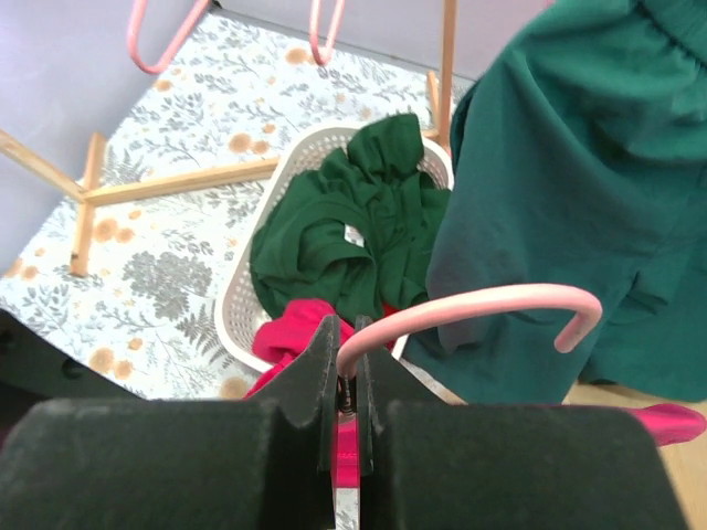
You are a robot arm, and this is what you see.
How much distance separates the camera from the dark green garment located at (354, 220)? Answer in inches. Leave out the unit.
21.0
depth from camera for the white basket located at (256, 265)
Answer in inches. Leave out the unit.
21.8
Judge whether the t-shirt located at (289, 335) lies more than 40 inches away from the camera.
no
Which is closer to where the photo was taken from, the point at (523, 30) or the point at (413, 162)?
point at (523, 30)
